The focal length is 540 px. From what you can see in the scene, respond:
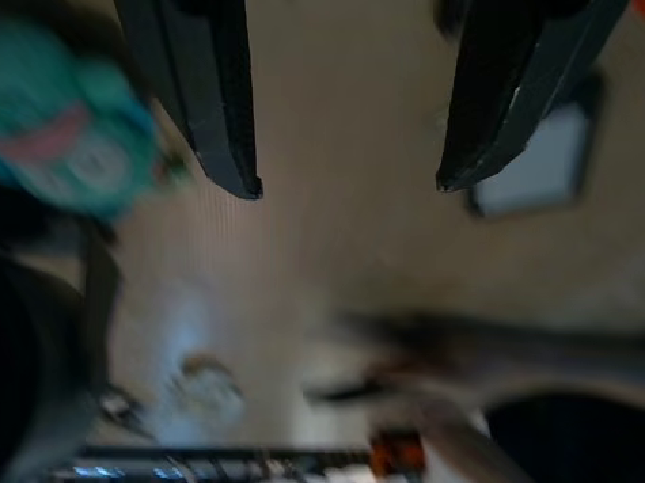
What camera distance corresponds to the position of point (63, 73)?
189 mm

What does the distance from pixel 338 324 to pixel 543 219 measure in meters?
0.207

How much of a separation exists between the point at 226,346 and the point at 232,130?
454 mm

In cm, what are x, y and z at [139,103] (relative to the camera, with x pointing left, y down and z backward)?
(7.3, -5.5, -21.7)

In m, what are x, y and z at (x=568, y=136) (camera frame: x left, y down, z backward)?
(-0.122, -0.052, -0.278)

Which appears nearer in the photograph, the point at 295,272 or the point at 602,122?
the point at 602,122

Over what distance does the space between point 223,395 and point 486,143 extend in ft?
1.983

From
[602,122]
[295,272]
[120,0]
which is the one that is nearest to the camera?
[120,0]

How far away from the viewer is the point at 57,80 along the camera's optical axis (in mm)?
188

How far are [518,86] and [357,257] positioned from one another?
30.8 centimetres

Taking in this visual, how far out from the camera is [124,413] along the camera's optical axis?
26.99 inches

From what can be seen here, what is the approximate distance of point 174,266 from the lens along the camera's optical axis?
1.241 feet

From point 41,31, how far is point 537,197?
0.865ft

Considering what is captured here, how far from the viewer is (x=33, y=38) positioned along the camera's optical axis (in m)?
0.179

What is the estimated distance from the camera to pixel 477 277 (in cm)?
41.7

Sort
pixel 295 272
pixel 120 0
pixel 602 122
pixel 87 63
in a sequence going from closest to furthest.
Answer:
pixel 120 0 → pixel 87 63 → pixel 602 122 → pixel 295 272

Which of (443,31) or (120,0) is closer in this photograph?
(120,0)

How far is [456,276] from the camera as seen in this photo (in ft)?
1.357

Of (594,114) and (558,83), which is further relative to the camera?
(594,114)

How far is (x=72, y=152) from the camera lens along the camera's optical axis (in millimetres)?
205

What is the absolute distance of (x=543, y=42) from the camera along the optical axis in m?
0.071

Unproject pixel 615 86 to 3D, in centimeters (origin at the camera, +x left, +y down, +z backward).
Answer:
(-13.1, -6.9, -25.0)
